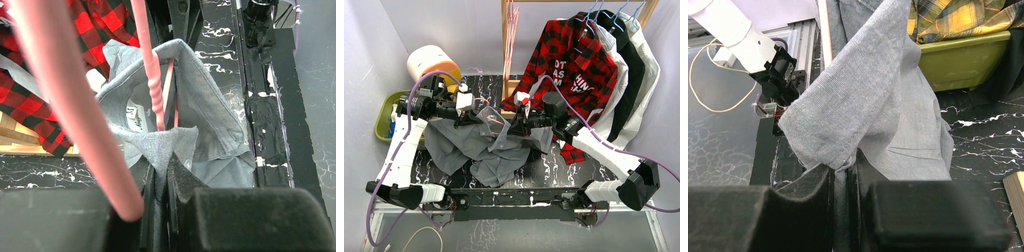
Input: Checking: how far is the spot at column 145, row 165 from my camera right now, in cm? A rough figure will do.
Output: ~11 centimeters
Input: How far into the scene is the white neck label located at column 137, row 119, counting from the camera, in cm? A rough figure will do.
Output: ~17 centimeters
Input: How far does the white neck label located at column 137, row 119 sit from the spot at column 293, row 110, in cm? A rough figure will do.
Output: ~43 centimeters
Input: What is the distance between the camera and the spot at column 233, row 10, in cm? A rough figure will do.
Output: ~56 centimeters
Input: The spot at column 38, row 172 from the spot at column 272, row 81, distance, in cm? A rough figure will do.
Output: ~61 centimeters
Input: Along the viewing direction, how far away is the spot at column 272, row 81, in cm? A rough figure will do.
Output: ~49 centimeters
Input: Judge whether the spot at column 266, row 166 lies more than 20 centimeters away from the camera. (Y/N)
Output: Y
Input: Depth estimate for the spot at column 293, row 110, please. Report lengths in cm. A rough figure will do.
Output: ~46 centimeters
